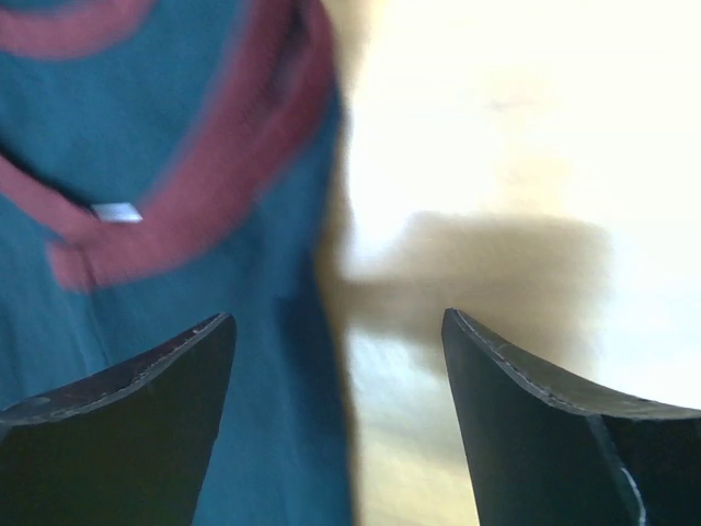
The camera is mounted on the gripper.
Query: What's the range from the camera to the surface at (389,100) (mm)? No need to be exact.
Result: 142 millimetres
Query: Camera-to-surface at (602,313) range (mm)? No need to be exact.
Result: 132 millimetres
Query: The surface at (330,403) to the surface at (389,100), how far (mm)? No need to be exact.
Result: 116 millimetres
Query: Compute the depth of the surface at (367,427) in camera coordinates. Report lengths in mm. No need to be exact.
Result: 172 millimetres
